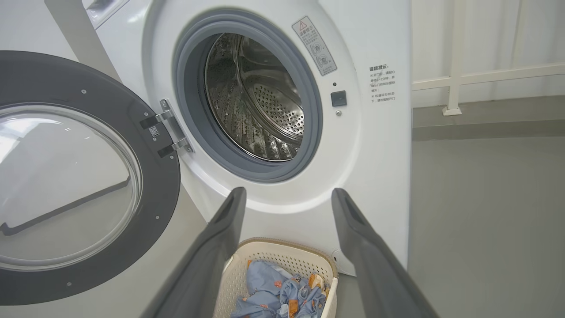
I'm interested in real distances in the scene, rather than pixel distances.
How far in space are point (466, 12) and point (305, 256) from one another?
3.504 ft

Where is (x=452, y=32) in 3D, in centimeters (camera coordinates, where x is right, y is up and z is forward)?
(67.8, 50.1, 82.1)

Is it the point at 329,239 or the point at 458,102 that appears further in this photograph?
the point at 458,102

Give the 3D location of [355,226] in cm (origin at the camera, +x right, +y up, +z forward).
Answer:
(2.7, -2.4, 7.9)

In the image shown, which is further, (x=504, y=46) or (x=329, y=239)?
(x=504, y=46)

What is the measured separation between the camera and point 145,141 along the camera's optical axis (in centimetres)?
46.1

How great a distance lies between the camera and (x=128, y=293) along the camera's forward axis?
2.264 ft

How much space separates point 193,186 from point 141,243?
0.597 ft

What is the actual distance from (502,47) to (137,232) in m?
1.371

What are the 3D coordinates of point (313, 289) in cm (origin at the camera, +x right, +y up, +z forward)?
(7.0, -28.0, 46.3)

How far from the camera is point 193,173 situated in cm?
57.2

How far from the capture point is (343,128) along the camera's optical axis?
34.6 centimetres

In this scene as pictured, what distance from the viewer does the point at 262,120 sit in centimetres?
72.8

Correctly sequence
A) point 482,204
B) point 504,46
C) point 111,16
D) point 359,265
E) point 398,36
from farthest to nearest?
point 504,46 > point 482,204 > point 111,16 > point 398,36 > point 359,265

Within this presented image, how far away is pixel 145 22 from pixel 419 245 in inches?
30.98

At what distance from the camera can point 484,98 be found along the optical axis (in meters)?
0.960

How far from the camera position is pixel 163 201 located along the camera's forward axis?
1.663ft

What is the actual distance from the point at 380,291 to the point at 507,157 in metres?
1.051

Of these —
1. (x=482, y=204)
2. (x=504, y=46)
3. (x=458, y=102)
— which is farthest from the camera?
(x=458, y=102)

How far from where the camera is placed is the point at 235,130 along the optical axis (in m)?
0.605

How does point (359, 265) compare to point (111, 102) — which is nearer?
point (359, 265)

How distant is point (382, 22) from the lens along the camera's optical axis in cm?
23.8

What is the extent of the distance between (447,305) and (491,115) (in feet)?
2.834
